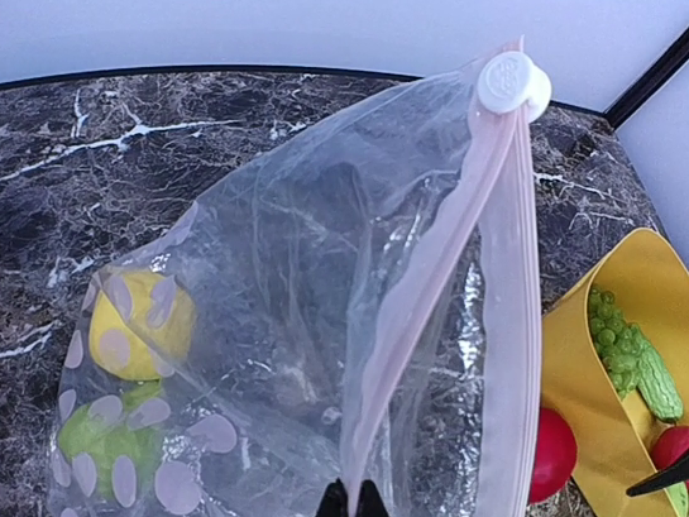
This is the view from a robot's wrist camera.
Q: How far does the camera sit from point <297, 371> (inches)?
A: 13.1 inches
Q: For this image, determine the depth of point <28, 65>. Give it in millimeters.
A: 373 millimeters
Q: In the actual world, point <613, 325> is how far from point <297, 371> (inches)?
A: 13.2 inches
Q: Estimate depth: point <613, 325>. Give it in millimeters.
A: 402 millimeters
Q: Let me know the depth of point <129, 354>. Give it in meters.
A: 0.295 meters
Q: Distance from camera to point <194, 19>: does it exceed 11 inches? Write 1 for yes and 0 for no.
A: 1
